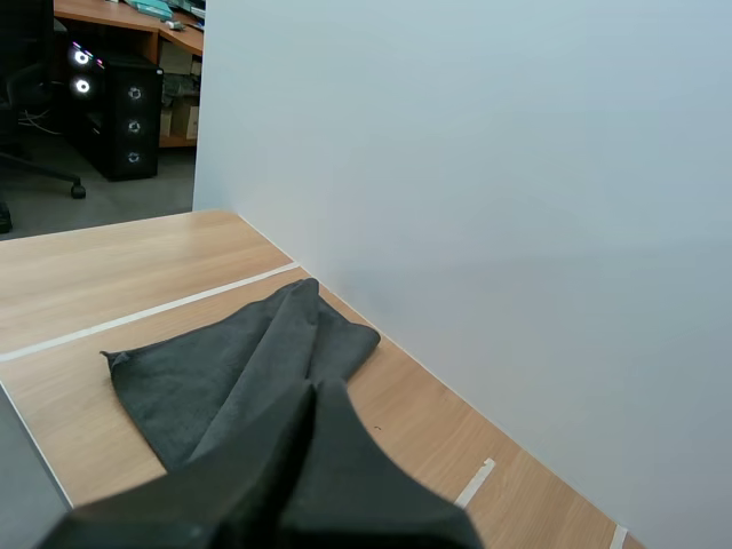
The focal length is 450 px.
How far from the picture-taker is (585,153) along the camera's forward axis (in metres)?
0.461

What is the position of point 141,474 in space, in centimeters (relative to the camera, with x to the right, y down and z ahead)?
(-21.9, 18.6, 41.9)

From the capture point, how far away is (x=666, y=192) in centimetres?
42.6

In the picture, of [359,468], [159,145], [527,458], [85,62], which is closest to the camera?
[359,468]

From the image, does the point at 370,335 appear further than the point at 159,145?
No

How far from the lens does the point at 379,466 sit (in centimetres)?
7.0

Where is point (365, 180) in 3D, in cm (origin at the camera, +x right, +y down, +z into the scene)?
(-0.8, -14.6, 65.6)

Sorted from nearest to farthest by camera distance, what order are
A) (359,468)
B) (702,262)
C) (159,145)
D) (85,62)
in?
(359,468), (702,262), (85,62), (159,145)

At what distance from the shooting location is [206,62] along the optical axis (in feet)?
2.669

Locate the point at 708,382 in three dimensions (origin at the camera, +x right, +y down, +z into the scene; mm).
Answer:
(343, 106, 446)

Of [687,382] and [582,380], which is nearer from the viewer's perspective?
[687,382]

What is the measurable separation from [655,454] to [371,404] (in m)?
0.336

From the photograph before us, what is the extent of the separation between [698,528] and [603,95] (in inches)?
18.99

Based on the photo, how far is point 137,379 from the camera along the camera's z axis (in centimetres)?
49.3

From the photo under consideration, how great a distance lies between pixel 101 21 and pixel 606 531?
2481 millimetres

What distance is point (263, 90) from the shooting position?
740 millimetres

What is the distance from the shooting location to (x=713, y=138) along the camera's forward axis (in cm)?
39.3

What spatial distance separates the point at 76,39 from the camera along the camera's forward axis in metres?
1.986

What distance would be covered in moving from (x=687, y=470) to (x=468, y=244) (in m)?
0.350

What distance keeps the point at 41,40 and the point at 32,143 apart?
0.778 meters

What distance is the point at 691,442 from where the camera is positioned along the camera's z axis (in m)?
0.471

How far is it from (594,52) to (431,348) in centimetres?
41.8

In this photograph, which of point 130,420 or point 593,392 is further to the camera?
point 593,392
